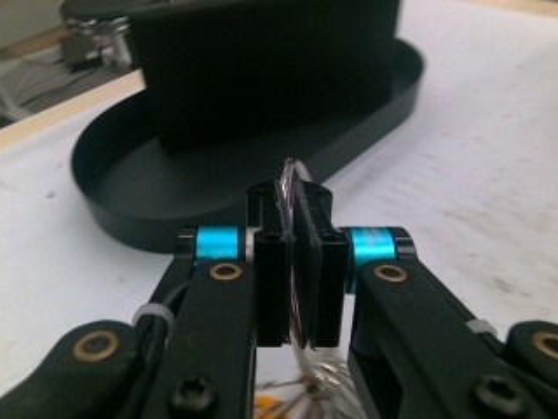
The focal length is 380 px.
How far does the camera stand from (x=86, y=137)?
0.836 feet

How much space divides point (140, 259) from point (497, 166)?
0.781 feet

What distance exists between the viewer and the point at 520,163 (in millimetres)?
264

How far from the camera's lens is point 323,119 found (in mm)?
307

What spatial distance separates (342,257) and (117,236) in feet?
0.576

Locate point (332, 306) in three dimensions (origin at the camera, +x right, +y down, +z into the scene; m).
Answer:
(0.012, 0.022, 0.086)

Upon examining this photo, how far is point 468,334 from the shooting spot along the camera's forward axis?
6.1 centimetres

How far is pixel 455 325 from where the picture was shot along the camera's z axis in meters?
0.063

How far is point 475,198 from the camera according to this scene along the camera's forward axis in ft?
0.793

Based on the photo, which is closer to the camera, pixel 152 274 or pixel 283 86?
pixel 152 274

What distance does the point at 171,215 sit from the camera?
0.781ft

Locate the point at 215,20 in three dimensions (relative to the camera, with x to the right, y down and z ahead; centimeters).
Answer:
(-4.1, -12.2, 24.1)

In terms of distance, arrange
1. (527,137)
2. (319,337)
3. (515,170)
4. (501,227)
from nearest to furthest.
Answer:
1. (319,337)
2. (501,227)
3. (515,170)
4. (527,137)

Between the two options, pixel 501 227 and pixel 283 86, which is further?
pixel 283 86

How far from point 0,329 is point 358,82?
0.929 ft

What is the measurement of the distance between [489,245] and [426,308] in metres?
0.174

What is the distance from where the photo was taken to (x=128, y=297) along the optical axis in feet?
0.648

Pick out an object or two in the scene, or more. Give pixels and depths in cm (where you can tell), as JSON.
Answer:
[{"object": "thin ring", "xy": [286, 175]}, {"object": "tray", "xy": [110, 164], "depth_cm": 27.7}]
